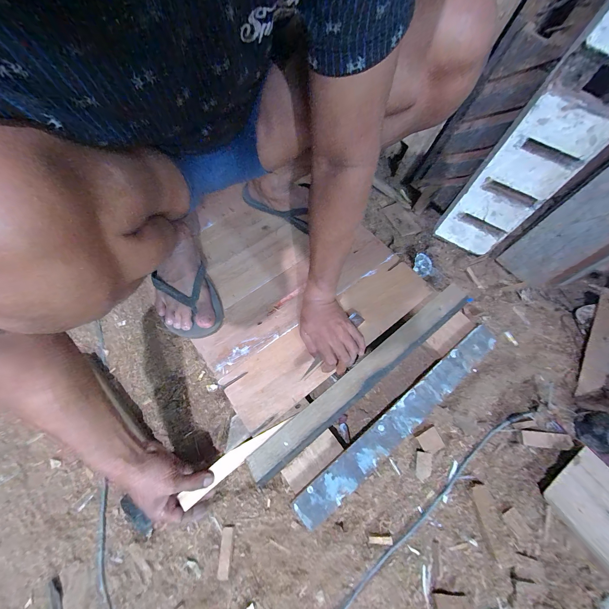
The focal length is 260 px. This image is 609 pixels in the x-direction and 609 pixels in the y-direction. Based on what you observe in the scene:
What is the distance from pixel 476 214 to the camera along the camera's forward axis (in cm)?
58.8

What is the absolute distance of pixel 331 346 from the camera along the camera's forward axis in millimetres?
470

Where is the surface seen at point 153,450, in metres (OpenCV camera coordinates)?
(-0.226, 0.219, 0.394)

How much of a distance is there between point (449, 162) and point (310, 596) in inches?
33.89

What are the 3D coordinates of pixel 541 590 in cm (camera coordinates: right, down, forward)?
(34.9, 42.0, 38.7)

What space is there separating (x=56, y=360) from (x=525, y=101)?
81.2 centimetres

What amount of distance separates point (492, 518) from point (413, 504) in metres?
0.124

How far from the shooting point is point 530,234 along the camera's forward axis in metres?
0.588

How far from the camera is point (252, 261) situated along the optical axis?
59.4cm

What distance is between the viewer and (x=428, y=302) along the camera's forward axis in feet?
1.864

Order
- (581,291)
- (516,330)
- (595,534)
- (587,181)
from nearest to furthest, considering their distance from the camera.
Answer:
(595,534) → (587,181) → (516,330) → (581,291)

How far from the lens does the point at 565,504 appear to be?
1.366 feet

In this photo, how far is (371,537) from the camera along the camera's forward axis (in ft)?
1.391

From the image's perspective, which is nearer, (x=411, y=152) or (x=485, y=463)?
(x=485, y=463)

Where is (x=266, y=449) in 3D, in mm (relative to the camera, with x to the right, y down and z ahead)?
(-63, 242, 440)

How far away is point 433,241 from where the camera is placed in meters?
0.684

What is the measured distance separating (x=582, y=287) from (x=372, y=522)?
0.751m

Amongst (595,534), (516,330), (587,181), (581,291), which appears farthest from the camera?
(581,291)

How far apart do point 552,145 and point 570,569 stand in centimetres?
67.2

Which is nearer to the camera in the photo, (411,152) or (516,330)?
(516,330)

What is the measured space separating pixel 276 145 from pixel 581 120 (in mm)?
475

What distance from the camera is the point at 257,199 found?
61.7 cm

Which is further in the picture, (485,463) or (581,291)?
(581,291)
